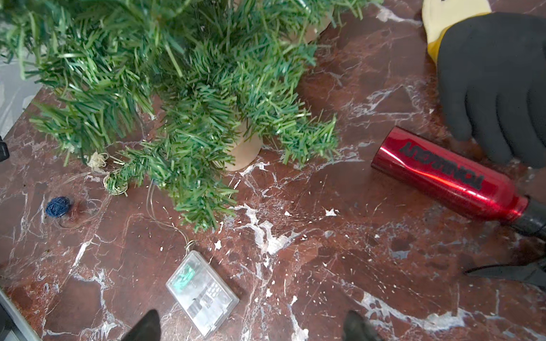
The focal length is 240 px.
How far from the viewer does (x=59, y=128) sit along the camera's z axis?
0.141 meters

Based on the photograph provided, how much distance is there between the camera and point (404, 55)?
1.153 feet

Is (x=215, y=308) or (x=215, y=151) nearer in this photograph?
(x=215, y=151)

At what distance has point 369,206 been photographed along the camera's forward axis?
0.283m

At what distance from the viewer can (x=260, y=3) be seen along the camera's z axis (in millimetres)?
184

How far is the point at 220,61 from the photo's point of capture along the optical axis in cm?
19.3

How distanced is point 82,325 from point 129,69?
332 millimetres

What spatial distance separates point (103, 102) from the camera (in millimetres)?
158

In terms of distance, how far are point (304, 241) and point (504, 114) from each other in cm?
23.7

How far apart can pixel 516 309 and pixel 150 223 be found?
1.321 ft

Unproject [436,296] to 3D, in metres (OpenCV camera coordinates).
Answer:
(0.153, 0.112, 0.240)

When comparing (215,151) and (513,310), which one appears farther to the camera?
(513,310)

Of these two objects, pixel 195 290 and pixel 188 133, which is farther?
pixel 195 290

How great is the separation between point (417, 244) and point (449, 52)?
0.683ft

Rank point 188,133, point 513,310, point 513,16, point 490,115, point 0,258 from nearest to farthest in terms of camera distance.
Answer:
point 188,133 → point 513,310 → point 490,115 → point 513,16 → point 0,258

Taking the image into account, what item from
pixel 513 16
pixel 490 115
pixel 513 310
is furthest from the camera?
pixel 513 16

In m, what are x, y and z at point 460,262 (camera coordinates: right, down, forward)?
(0.178, 0.083, 0.247)

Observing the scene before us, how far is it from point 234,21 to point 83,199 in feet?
1.229

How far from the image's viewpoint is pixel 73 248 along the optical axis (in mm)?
340

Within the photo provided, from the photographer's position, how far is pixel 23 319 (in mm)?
310

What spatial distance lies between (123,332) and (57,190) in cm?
27.9

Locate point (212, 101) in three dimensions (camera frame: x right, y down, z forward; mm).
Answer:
(-51, -53, 197)

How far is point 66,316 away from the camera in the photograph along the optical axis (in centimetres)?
30.0
